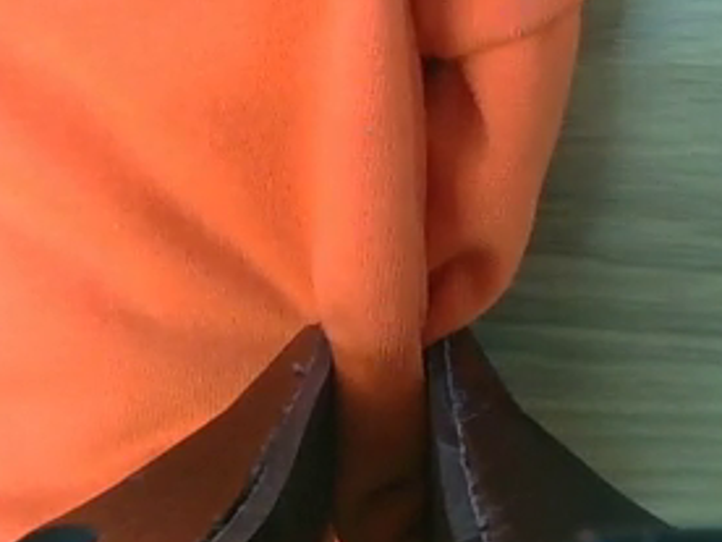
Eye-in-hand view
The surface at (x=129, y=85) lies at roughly 13.6cm from the camera.
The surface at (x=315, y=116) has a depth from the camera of 12.3cm.
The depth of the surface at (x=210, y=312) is 14.5cm.
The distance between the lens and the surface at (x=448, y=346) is 12.7cm.
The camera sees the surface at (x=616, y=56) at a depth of 12.4cm.
